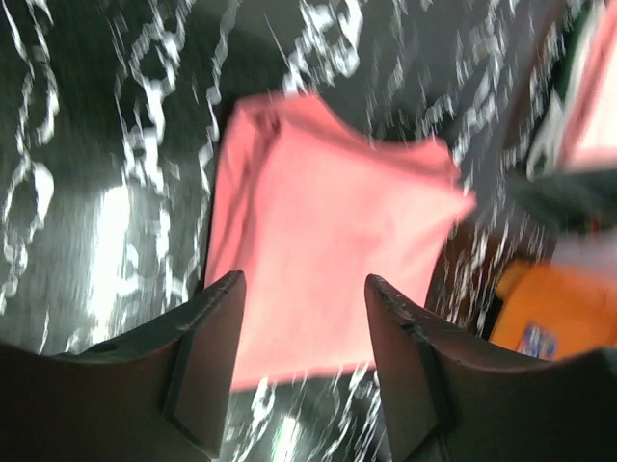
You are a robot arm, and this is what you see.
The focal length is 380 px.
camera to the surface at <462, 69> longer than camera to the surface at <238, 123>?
Yep
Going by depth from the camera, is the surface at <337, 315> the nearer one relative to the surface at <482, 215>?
Yep
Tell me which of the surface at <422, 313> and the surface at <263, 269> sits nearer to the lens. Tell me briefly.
The surface at <422, 313> is in front.
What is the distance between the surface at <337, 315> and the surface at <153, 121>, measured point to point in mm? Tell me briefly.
About 225 mm apart.
